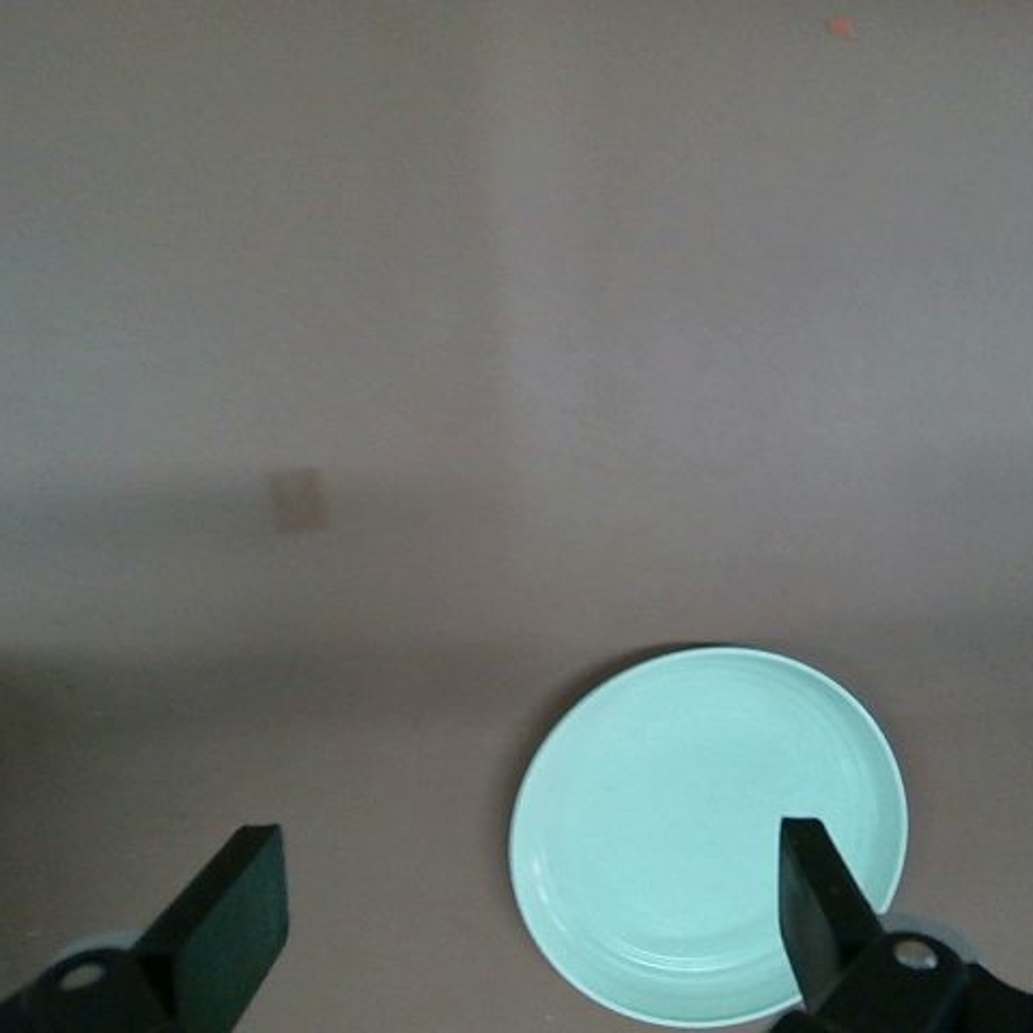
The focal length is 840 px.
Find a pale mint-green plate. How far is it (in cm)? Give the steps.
Position in the image: (657, 795)
Opposite edges: (565, 976), (843, 692)
Apparent span = sqrt((843 - 565)^2 + (976 - 692)^2) = 397 px
Actual span: about 19.8 cm
Distance from the camera = focal length * actual span / apparent span = 840 * 19.8 / 397 = 41.9 cm
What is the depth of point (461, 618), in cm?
41.0
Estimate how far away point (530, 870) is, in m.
0.410
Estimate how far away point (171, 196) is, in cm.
37.5
